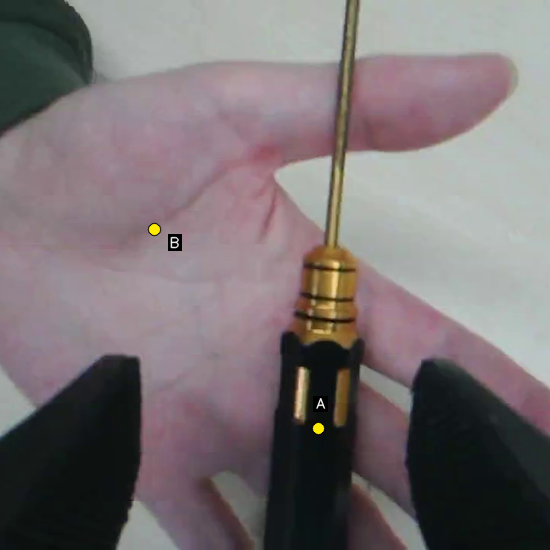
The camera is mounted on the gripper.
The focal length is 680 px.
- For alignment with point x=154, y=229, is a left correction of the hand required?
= Yes
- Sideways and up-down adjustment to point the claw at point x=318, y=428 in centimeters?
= right by 0.9, down by 1.3
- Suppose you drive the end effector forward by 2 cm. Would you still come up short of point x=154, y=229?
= Yes
